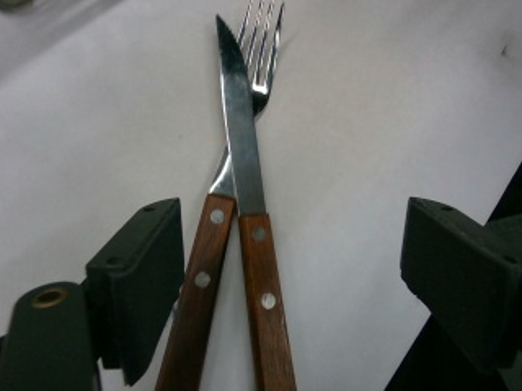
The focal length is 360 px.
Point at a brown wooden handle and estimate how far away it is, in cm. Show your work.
Position in the image: (271, 354)
Edge pixels: (248, 305), (280, 300)
Size in pixels = √((280 - 248)² + (305 - 300)²) = 32 px
Actual size ≈ 1.3 cm
Distance from the camera = focal length · actual size / size in pixels = 360 · 1.3 / 32 = 14.6 cm
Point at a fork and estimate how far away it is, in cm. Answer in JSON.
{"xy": [188, 342], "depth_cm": 13.4}
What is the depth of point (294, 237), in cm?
16.4
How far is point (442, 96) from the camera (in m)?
0.207
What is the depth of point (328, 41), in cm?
20.4
